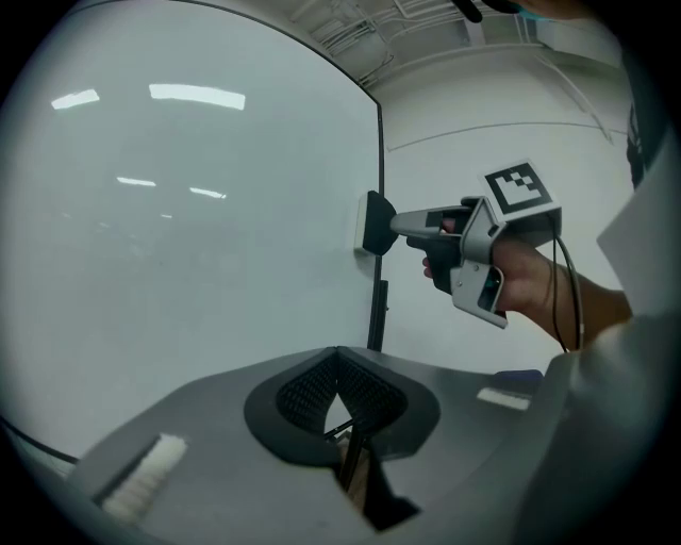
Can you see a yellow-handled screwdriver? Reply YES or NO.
NO
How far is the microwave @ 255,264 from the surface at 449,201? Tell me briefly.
I can't spot any microwave.
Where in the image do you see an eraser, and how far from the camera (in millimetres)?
376,224, 270 millimetres
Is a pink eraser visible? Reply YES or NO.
NO
